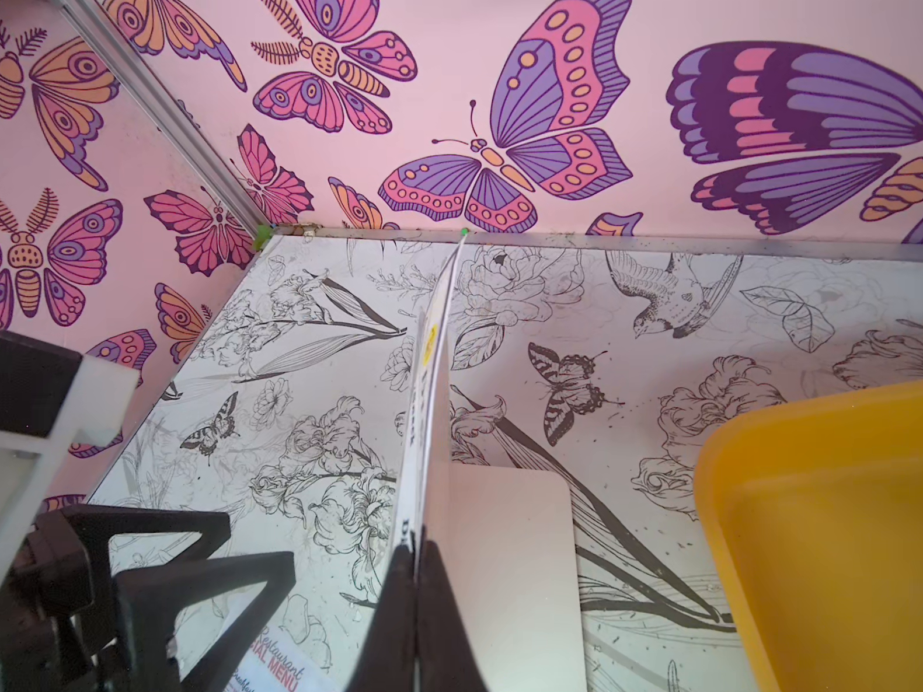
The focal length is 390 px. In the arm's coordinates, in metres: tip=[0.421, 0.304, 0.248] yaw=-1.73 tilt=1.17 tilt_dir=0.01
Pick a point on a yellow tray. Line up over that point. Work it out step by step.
Yellow tray: pixel (841, 485)
Going straight down, the gripper lands at: (542, 640)
Offset right in the image ≈ 0.195 m
Offset up in the image ≈ 0.071 m
Image right, in the arm's axes = (cos(yaw), sin(yaw)) = (cos(-1.73), sin(-1.73)) = (-0.159, -0.987)
Image up, in the arm's axes = (-sin(yaw), cos(yaw)) = (0.987, -0.159)
Move = offset right × image right + offset up × image up = 0.195 × (-0.159, -0.987) + 0.071 × (0.987, -0.159) = (0.039, -0.204) m
Goal = tip + move = (0.421, 0.304) + (0.039, -0.204) = (0.460, 0.100) m
Distance to move = √(0.039² + (-0.204)²) = 0.208 m
Lined up already (within 0.02 m)? 0.208 ≥ 0.02, so no
